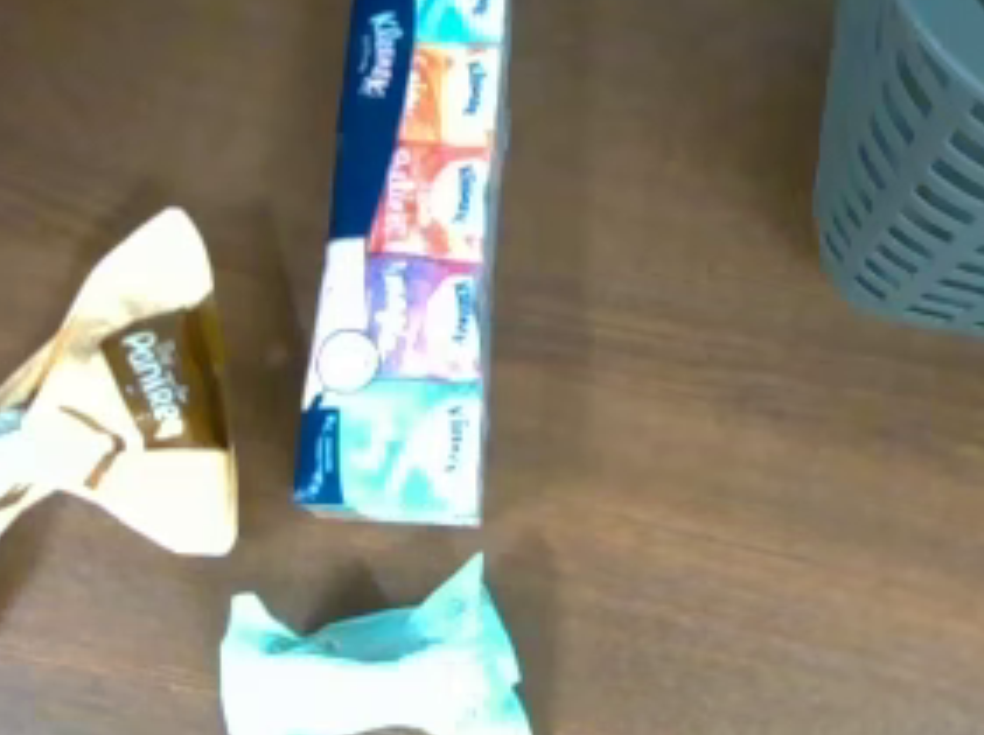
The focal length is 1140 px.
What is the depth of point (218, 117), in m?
0.57
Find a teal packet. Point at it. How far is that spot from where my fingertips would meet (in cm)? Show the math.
Where the fingertips would meet: at (587, 635), depth ≈ 9.5 cm
Teal packet: at (411, 666), depth ≈ 43.4 cm
Forward = object depth - fingertip depth = 43.4 - 9.5 = 33.9 cm
Right of the fingertips ≈ -7.1 cm
Down from the fingertips ≈ 13.2 cm
Total distance = √(forward² + right² + down²) = √(33.9² + (-7.1)² + 13.2²) = 37.1 cm
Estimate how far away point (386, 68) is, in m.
0.53
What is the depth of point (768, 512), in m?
0.52
